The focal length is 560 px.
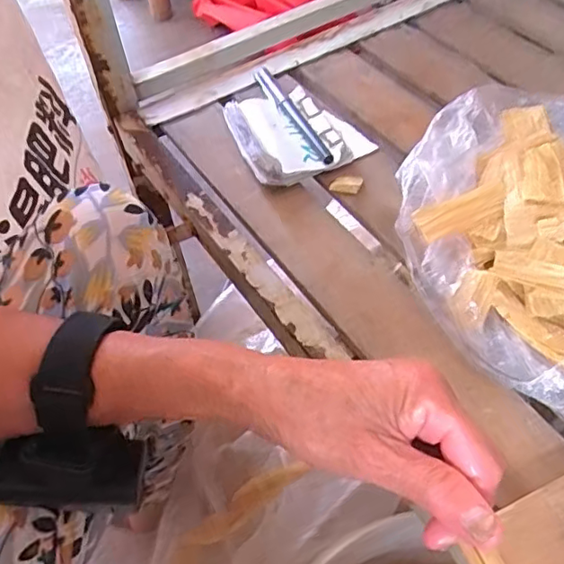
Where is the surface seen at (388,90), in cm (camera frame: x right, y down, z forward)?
(9.7, -17.5, 51.3)

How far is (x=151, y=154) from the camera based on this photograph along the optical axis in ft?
1.574

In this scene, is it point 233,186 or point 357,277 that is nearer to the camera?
point 357,277

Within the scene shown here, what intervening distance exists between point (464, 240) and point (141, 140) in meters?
0.286

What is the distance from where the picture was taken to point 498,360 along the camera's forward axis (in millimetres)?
342

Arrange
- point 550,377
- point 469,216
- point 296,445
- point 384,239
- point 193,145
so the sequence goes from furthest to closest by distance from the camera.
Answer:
point 193,145
point 384,239
point 469,216
point 550,377
point 296,445

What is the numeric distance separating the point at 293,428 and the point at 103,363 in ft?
0.293

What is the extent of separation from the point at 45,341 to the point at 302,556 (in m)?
0.254

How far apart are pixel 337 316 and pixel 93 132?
847 millimetres

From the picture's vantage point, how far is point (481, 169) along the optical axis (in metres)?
0.411

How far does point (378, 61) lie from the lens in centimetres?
54.0

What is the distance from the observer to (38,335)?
25.8 cm

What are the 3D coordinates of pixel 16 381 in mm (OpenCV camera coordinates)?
(-118, 44, 250)

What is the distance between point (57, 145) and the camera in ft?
1.464

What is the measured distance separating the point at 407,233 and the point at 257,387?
19.2 cm

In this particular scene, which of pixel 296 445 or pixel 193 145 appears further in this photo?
pixel 193 145

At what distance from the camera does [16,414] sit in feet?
0.837

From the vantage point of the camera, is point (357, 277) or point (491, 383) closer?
point (491, 383)

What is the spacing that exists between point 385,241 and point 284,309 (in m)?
0.094

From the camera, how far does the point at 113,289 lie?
31.5cm

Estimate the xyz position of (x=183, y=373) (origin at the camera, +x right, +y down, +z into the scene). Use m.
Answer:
(-0.043, 0.040, 0.246)

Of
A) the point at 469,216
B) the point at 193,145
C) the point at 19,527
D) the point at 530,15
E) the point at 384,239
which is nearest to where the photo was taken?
the point at 19,527

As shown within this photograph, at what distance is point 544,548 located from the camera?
0.893 feet
